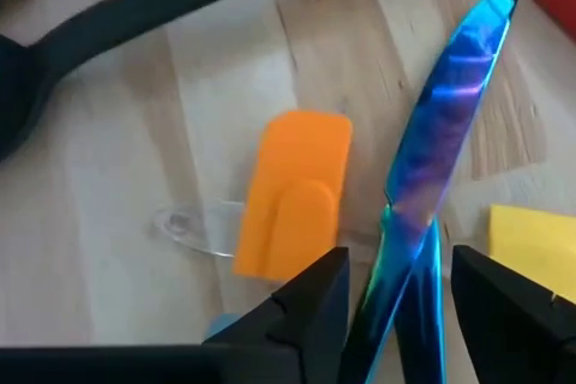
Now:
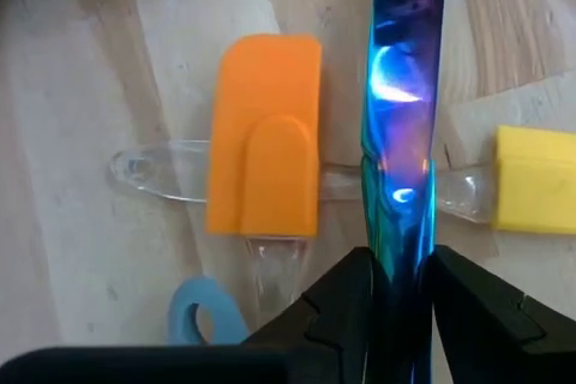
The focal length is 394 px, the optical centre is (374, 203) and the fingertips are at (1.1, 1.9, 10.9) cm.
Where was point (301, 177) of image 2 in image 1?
[323, 233]
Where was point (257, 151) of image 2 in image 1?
[286, 209]
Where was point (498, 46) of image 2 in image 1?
[490, 135]
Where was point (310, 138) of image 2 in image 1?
[333, 201]
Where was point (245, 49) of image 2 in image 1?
[287, 121]
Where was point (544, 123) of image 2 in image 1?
[529, 203]
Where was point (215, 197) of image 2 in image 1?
[245, 246]
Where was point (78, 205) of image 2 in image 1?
[121, 255]
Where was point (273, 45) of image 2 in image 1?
[311, 119]
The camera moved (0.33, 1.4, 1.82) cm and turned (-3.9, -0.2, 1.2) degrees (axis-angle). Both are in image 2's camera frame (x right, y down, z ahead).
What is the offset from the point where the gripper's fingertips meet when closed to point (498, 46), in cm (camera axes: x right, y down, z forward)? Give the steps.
In image 1: (490, 135)
Lens distortion: small
With the camera's turn undone = (490, 135) rotated by (3.9, 0.2, -1.2) degrees = (491, 104)
Shift in y = 104 - 46 = 58 px
Pixels from centre = 104 - 203 = -99 px
Depth = (focal length × move down - pixels from centre × move ahead) / shift = (394 × 1.4 - (-99) × 1.82) / 58 = (551.6 - (-180.18)) / 58 = 731.78 / 58 = 12.6 cm
Right of the camera = (x - centre x) × depth / focal length = (498 - 374) × 12.6 / 394 = 4.0 cm
Down from the camera = (y - centre y) × depth / focal length = (46 - 203) × 12.6 / 394 = -5.0 cm
Offset = (right, down, depth) - fingertips = (4.0, -5.0, 12.6) - (1.1, 1.9, 10.9) = (2.9, -6.9, 1.7) cm
Between the fingers? no
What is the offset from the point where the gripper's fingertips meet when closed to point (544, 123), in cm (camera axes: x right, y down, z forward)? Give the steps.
In image 1: (529, 203)
Lens distortion: small
With the camera's turn undone = (529, 203) rotated by (3.9, 0.2, -1.2) degrees = (531, 173)
Shift in y = 173 - 123 = 50 px
Pixels from centre = 173 - 203 = -30 px
Depth = (focal length × move down - pixels from centre × move ahead) / shift = (394 × 1.4 - (-30) × 1.82) / 50 = (551.6 - (-54.6)) / 50 = 606.2 / 50 = 12.1 cm
Right of the camera = (x - centre x) × depth / focal length = (544 - 374) × 12.1 / 394 = 5.2 cm
Down from the camera = (y - centre y) × depth / focal length = (123 - 203) × 12.1 / 394 = -2.5 cm
Offset = (right, down, depth) - fingertips = (5.2, -2.5, 12.1) - (1.1, 1.9, 10.9) = (4.1, -4.4, 1.2) cm
Between the fingers? no
